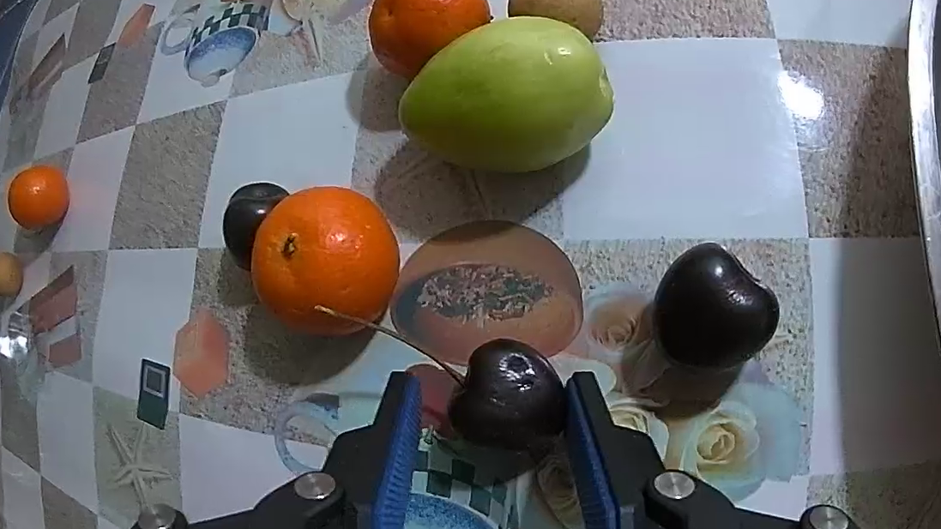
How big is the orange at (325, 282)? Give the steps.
True span ≈ 3.8 cm
Endpoints: (325, 187), (325, 334)
Span in the image = 334 - 187 = 147 px
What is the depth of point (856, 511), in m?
0.100
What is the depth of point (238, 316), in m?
0.165
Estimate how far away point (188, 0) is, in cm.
21.8
